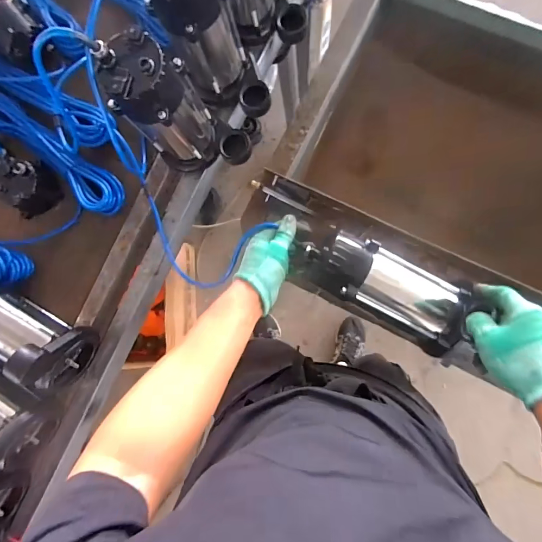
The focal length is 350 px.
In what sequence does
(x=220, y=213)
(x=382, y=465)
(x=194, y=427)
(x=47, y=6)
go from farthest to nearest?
1. (x=220, y=213)
2. (x=47, y=6)
3. (x=194, y=427)
4. (x=382, y=465)

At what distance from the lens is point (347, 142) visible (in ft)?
4.165

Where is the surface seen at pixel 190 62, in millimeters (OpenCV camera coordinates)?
(-135, -351, 581)

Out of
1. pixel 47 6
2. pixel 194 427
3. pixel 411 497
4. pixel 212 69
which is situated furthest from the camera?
pixel 47 6

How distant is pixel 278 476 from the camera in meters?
0.282

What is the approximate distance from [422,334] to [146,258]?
491mm

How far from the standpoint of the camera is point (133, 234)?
653 millimetres

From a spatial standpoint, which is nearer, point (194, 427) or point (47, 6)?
point (194, 427)

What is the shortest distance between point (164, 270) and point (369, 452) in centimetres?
48.8

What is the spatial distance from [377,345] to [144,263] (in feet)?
3.231

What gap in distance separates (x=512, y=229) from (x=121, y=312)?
3.609 feet

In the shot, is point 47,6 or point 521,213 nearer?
point 47,6

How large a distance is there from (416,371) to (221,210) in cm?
99.5

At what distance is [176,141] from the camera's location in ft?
1.934

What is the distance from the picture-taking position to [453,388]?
1269mm

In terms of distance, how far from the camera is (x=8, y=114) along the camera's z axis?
65.4cm

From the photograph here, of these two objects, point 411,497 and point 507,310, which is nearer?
point 411,497

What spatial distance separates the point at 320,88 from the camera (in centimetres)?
62.3

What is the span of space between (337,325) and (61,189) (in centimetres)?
102.0

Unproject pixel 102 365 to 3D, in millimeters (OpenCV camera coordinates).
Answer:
(-313, 177, 643)

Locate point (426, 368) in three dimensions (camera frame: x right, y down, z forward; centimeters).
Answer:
(58.7, 36.9, 130.7)

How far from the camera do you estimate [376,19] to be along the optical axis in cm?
70.7

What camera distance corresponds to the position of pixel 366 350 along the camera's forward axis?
1320 mm
